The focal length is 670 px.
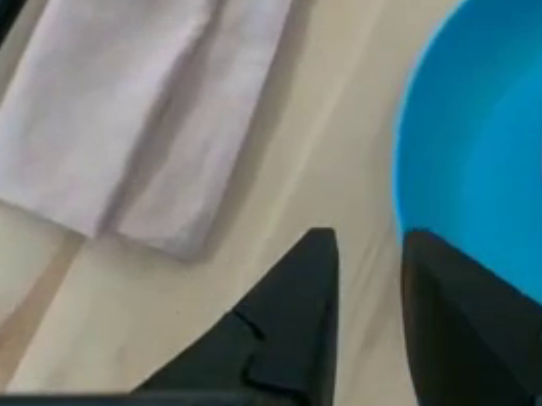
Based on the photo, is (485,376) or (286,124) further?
(286,124)

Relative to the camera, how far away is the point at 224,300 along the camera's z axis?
1.151 ft

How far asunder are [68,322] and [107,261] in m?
0.037

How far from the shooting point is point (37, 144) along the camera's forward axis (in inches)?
13.84

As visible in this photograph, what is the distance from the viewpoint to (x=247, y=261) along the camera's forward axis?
0.351 meters

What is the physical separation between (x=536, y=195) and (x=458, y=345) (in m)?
0.285

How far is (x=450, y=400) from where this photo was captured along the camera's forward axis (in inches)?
3.16

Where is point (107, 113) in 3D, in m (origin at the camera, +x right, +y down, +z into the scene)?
(-0.085, -0.047, 0.351)

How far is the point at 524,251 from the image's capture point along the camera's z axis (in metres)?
0.332

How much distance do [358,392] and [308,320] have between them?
0.280 m

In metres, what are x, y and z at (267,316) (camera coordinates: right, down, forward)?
(0.000, 0.012, 0.074)

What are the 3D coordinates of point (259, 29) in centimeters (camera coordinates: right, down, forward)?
(-0.6, -9.4, 35.5)

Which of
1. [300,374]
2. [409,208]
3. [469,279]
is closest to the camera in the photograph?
[300,374]

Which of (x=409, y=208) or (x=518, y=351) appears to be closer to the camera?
(x=518, y=351)

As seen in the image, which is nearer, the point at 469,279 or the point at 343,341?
the point at 469,279

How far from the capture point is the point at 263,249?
1.150 ft

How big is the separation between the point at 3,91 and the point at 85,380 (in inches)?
6.37

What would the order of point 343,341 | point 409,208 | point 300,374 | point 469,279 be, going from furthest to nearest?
point 343,341 → point 409,208 → point 469,279 → point 300,374

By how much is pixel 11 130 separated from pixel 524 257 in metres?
0.273

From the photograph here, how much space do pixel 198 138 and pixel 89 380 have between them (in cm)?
13.6

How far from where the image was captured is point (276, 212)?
1.154 feet

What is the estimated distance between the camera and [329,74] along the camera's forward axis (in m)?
0.355

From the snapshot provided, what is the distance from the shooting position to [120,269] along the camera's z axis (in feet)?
1.176
